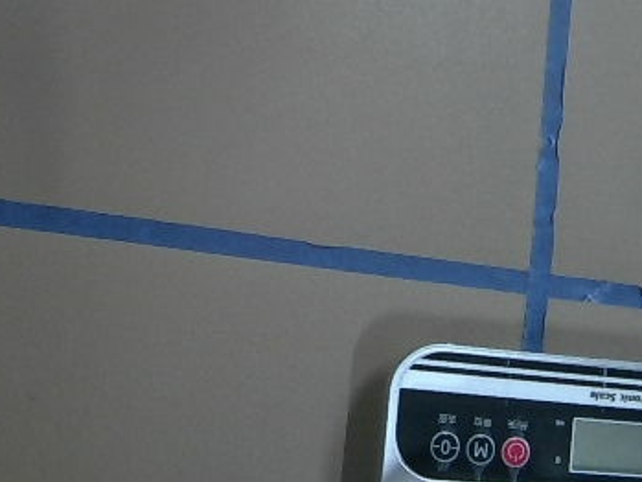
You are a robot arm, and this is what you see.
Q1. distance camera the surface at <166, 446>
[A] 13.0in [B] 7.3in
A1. A

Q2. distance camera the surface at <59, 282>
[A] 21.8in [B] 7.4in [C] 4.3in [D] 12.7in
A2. D

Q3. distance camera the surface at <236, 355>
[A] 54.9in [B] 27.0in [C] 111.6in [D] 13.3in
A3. D

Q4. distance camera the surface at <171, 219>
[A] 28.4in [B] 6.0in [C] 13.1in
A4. C

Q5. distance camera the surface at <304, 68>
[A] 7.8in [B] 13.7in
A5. B

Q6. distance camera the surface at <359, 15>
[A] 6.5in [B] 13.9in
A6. B

